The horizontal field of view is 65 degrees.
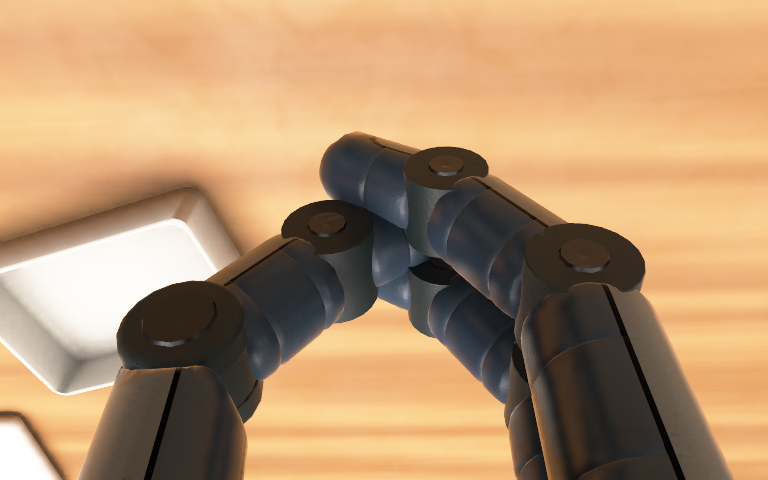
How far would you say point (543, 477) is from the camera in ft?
0.245

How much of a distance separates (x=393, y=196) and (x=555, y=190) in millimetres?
209

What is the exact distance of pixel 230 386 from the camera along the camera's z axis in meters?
0.082

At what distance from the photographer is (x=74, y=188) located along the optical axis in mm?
288

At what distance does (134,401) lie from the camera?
7.1 cm

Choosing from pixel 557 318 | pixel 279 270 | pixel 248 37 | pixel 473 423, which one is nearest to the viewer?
pixel 557 318

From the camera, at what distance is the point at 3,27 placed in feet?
0.791

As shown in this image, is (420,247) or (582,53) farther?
(582,53)

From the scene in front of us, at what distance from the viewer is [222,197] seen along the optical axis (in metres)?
0.291

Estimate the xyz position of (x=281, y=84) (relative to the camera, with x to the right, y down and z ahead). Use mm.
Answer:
(-44, -67, 256)

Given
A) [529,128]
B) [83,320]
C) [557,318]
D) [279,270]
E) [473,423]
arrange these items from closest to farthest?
[557,318] → [279,270] → [529,128] → [83,320] → [473,423]

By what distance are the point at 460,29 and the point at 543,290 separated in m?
0.192

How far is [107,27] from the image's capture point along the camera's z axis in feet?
0.791

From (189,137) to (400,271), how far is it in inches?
7.76

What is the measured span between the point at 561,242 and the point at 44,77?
252mm

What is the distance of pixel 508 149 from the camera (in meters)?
0.275

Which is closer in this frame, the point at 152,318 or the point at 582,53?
the point at 152,318

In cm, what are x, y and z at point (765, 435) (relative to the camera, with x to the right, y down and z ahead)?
(26.2, 13.4, 41.1)

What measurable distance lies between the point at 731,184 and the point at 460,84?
14.3 cm

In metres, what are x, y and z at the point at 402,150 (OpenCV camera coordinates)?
(0.003, -0.015, 0.101)

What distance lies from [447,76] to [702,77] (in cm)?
10.8

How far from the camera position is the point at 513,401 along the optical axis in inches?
3.54

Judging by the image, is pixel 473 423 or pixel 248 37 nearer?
pixel 248 37
